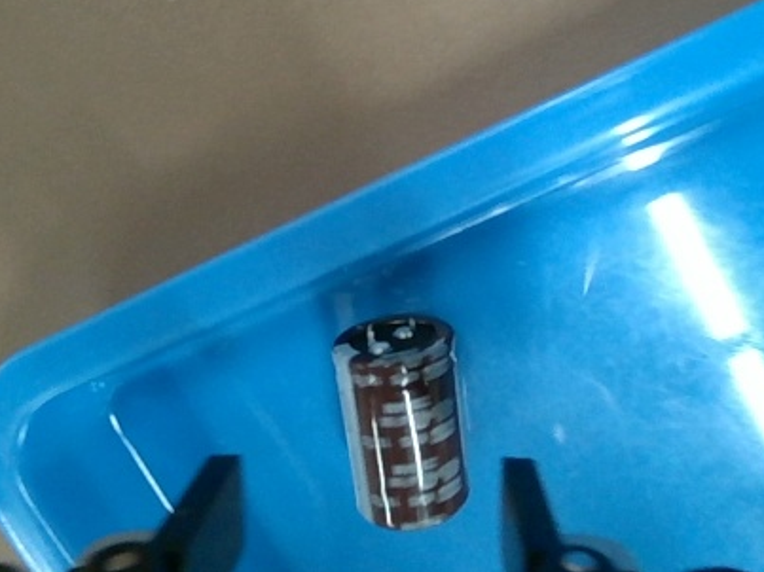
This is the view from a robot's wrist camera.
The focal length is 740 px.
**Measure the width of the electrolytic capacitor from the image.
[A] 115 mm
[B] 56 mm
[C] 27 mm
[D] 237 mm**
[C]

**Actual length of the electrolytic capacitor, please.
[A] 111 mm
[B] 526 mm
[C] 51 mm
[D] 242 mm**
[C]

**Please report the distance between the lens and the electrolytic capacitor.
[A] 167 mm
[B] 104 mm
[C] 268 mm
[D] 431 mm**
[A]

